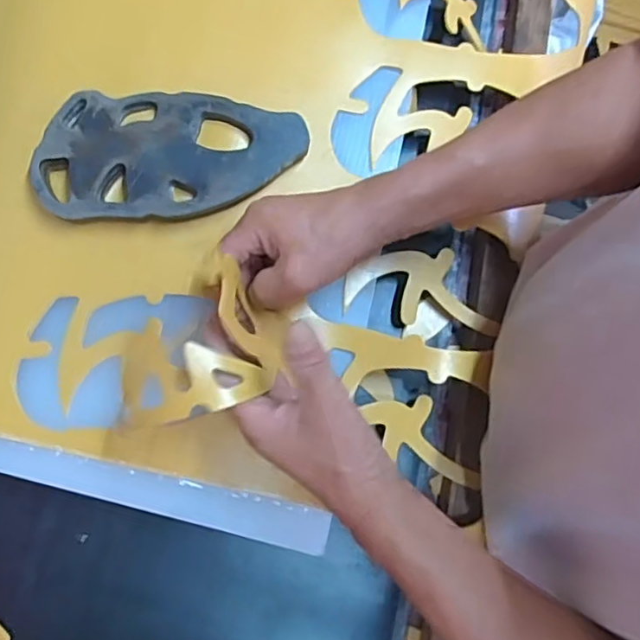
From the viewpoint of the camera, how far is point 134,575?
49.4cm

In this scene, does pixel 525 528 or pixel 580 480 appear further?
pixel 525 528

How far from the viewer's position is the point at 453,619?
1.236 ft

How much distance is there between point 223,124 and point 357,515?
0.323 m

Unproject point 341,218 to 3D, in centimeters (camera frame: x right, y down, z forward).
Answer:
(1.3, -7.1, 42.4)

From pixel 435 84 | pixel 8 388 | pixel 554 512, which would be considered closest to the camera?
pixel 554 512

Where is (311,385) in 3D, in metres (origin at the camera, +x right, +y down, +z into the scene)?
(-0.007, 0.038, 0.381)

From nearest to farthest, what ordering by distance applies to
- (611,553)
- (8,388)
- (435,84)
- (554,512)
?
(611,553)
(554,512)
(8,388)
(435,84)

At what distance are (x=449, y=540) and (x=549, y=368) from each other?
0.119 m

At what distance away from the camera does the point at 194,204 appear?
48.7 centimetres

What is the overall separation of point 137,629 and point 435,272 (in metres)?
0.370

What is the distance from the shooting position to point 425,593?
0.384 metres

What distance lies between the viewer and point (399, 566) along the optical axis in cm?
39.0

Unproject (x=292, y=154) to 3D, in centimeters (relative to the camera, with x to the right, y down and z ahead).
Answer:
(-2.3, -13.7, 49.5)

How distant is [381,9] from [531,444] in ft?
1.299

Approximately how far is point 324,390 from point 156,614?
0.252m

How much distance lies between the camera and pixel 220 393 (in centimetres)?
40.9

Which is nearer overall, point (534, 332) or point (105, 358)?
point (534, 332)

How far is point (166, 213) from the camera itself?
487mm

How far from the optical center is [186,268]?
0.563m

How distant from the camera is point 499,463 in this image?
44.9cm

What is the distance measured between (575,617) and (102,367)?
13.93 inches

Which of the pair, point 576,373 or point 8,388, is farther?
point 8,388
